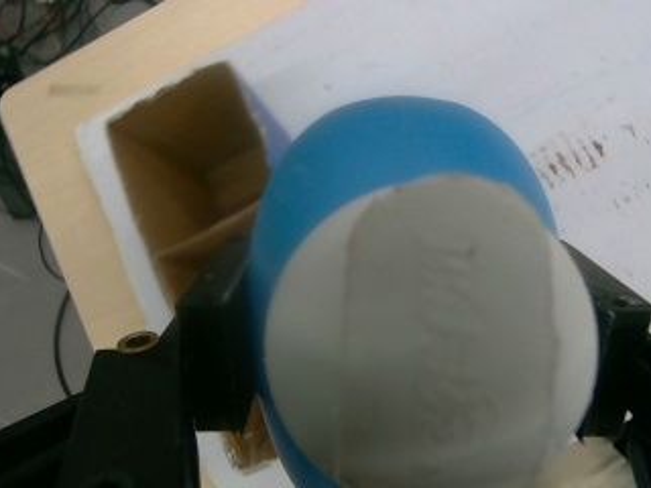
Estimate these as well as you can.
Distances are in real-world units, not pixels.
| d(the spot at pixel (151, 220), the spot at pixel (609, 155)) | 40.0 centimetres |
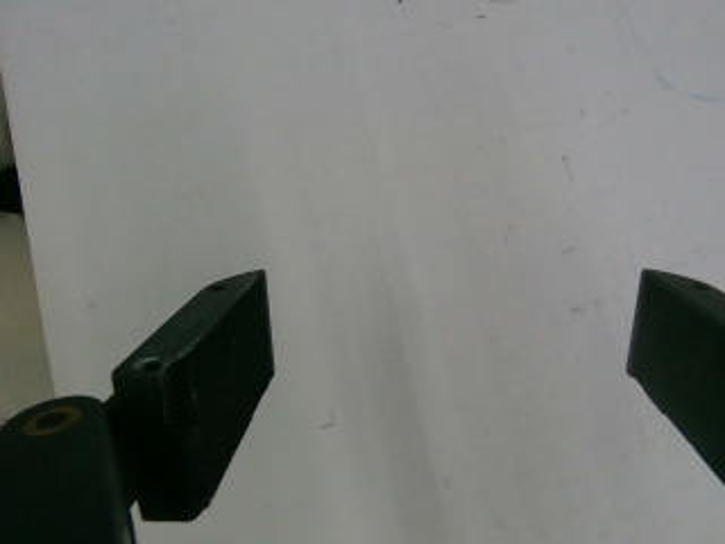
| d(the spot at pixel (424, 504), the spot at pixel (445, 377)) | 5.0 centimetres |
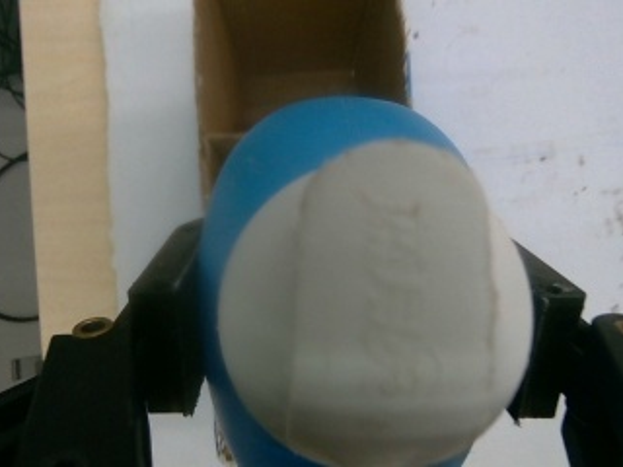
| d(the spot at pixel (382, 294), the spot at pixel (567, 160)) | 36.8 centimetres |
